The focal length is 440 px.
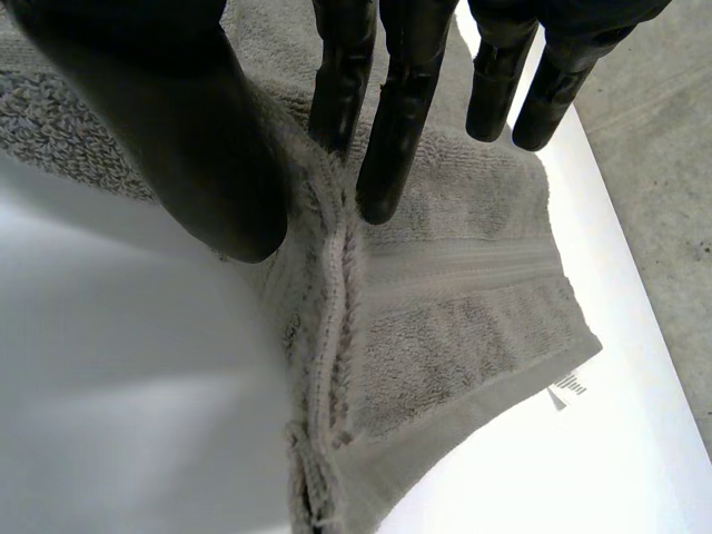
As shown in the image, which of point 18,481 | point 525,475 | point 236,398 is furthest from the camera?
point 525,475

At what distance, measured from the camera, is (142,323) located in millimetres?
142

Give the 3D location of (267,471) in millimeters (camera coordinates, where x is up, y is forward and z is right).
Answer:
(-72, 152, -29)

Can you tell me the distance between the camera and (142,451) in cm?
13.0

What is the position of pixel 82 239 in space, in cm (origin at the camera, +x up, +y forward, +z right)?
(0.8, 13.9, -8.6)

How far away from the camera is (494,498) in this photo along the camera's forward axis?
22.6cm

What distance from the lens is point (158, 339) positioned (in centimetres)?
14.3

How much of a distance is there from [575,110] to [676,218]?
8.24 inches

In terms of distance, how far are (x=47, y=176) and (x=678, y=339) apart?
0.66m

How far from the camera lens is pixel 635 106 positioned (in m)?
0.59

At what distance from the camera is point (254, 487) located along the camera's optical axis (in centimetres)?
14.8

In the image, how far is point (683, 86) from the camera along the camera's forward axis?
55.1 cm

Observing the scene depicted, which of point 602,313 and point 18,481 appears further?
point 602,313

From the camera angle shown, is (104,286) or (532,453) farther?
(532,453)

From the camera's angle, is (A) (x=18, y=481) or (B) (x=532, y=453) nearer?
(A) (x=18, y=481)

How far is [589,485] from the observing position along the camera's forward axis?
295 mm

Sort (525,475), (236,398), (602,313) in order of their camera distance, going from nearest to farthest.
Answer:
(236,398)
(525,475)
(602,313)

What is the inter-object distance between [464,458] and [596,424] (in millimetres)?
177

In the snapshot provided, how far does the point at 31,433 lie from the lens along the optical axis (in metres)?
0.12

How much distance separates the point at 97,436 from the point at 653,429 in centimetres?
48.3

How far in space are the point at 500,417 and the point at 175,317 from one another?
191mm

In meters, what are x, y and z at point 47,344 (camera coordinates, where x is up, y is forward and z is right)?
(-0.023, 0.124, -0.087)
